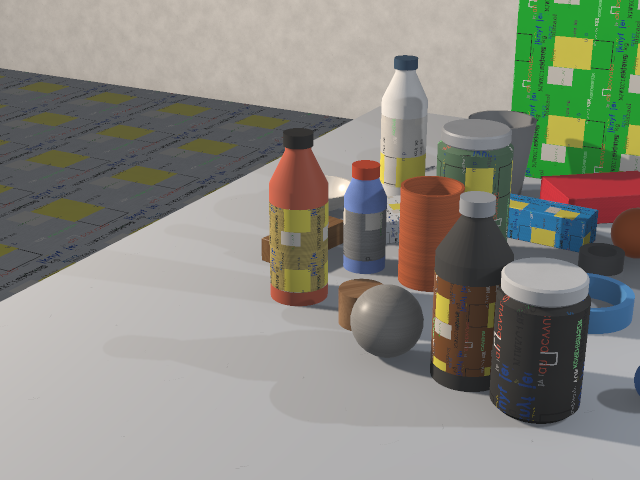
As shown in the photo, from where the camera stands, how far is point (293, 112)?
4.126 metres

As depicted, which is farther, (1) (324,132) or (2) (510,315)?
(1) (324,132)

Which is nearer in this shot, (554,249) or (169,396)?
(169,396)

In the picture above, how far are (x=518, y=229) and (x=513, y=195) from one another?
52 mm

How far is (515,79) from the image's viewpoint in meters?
1.417

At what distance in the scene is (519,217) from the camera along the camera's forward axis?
1.234m

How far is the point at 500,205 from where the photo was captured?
1.140 m

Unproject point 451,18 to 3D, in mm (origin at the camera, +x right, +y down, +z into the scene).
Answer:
(458, -772, 3718)

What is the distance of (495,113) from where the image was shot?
1.401 metres

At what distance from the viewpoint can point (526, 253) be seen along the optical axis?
1207 mm

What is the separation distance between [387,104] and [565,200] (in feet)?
0.820

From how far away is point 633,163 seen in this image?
1.386 meters

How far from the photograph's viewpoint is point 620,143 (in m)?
1.385

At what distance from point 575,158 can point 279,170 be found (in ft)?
1.753

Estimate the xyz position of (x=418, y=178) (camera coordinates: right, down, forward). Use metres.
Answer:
(0.104, -0.065, 1.127)

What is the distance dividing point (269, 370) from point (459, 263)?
20.2 cm

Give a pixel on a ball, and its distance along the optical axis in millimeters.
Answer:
[387, 321], 939 millimeters

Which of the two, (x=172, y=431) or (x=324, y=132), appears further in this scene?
(x=324, y=132)
